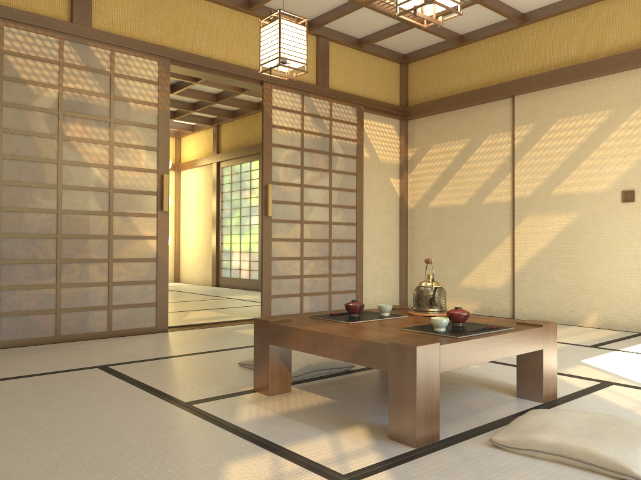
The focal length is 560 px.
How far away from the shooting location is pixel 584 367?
3232 mm

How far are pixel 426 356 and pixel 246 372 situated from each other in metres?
1.41

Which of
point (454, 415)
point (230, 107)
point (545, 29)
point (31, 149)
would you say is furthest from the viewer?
point (230, 107)

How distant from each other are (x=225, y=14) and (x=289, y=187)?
1679 mm

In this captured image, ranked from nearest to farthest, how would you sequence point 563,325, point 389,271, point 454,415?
point 454,415 < point 563,325 < point 389,271

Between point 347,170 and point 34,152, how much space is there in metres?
3.04

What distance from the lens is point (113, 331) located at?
4272mm

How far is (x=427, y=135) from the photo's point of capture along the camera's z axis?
641cm

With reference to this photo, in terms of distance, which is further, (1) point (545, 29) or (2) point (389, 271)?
(2) point (389, 271)

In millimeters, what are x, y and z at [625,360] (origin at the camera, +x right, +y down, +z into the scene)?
(1879, 746, 3418)

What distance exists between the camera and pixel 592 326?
4950mm

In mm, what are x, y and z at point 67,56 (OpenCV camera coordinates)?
(-1861, -1351, 4081)

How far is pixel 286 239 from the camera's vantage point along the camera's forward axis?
536cm

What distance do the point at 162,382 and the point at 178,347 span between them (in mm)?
1004

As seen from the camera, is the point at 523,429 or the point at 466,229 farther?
the point at 466,229

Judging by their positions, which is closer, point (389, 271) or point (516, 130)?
point (516, 130)

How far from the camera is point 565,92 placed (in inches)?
203

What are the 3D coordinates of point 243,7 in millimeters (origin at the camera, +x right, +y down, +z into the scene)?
(-712, -2141, 5110)

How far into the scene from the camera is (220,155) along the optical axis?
978 centimetres

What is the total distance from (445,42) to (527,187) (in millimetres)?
1915

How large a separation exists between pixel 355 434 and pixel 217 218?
8192 millimetres

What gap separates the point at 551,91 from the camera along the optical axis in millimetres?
5270

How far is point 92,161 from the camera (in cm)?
419
